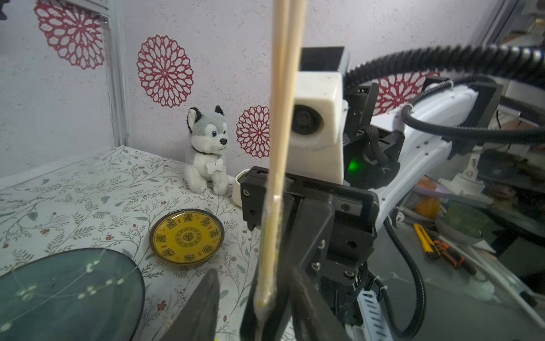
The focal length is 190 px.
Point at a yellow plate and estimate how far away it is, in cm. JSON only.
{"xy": [186, 236], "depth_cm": 42.4}
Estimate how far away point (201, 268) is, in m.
0.370
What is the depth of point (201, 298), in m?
0.071
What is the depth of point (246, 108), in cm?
64.7
